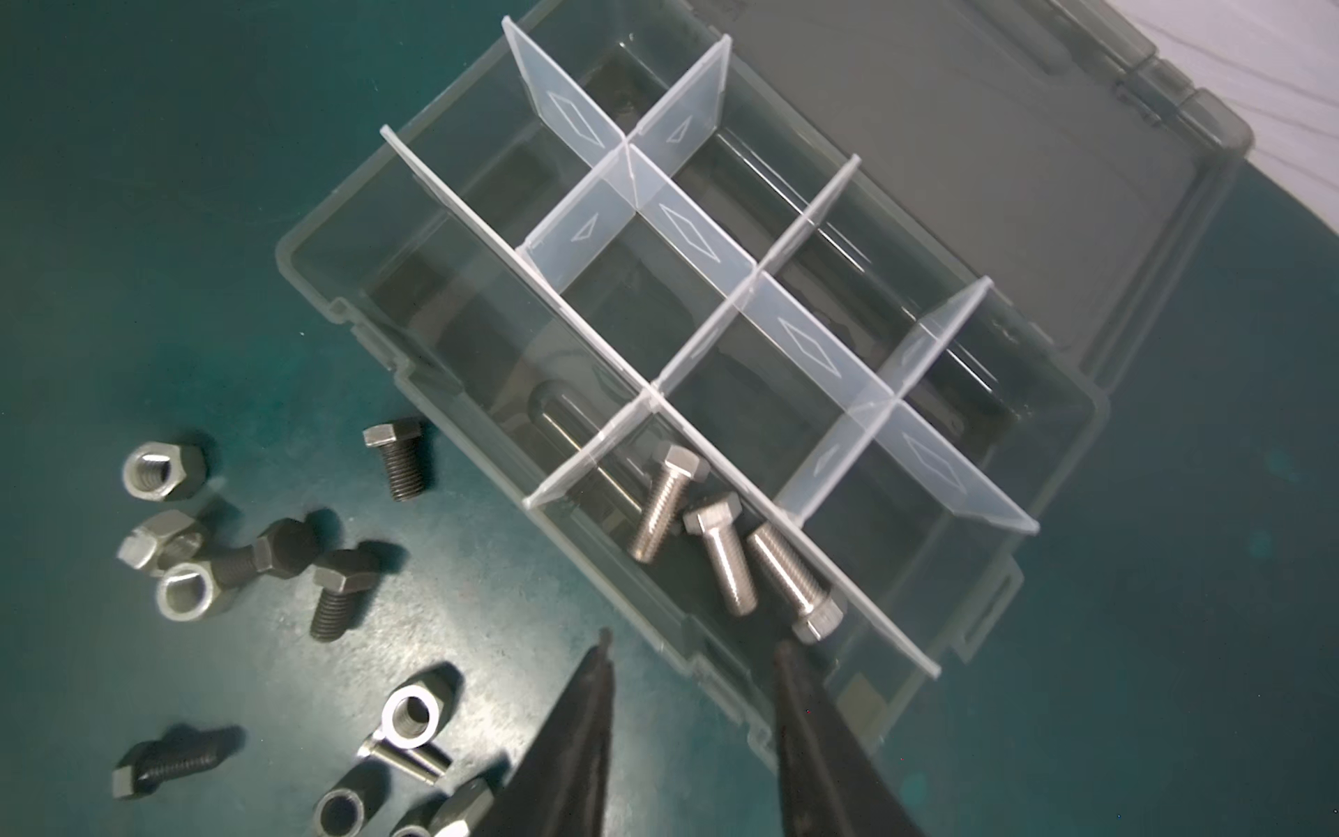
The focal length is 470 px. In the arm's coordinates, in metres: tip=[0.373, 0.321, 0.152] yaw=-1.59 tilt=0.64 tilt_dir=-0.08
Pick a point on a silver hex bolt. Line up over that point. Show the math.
Silver hex bolt: at (708, 521)
Where the gripper would land: (671, 566)
Error right in the image ~ 0.016 m
Error up in the image ~ 0.021 m
Image right, in the arm's axes = (cos(yaw), sin(yaw)) = (cos(-1.59), sin(-1.59)) = (-0.019, -1.000)
Image up, in the arm's axes = (-sin(yaw), cos(yaw)) = (1.000, -0.019)
Move = error right * image right + error up * image up = 0.016 * (-0.019, -1.000) + 0.021 * (1.000, -0.019) = (0.021, -0.016) m
Goal = tip + move = (0.373, 0.321) + (0.021, -0.016) = (0.394, 0.305) m
Length of the move = sqrt(0.021**2 + (-0.016)**2) = 0.026 m
Lined up before the move (within 0.02 m)? 0.026 >= 0.02, so no
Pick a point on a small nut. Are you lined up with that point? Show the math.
Small nut: at (164, 469)
Where the gripper would land: (671, 566)
Error right in the image ~ -0.236 m
Error up in the image ~ 0.043 m
Image right, in the arm's axes = (cos(yaw), sin(yaw)) = (cos(-1.59), sin(-1.59)) = (-0.019, -1.000)
Image up, in the arm's axes = (-sin(yaw), cos(yaw)) = (1.000, -0.019)
Move = error right * image right + error up * image up = -0.236 * (-0.019, -1.000) + 0.043 * (1.000, -0.019) = (0.047, 0.235) m
Goal = tip + move = (0.373, 0.321) + (0.047, 0.235) = (0.420, 0.556) m
Length of the move = sqrt(0.047**2 + 0.235**2) = 0.240 m
Lined up (within 0.02 m)? 0.240 >= 0.02, so no
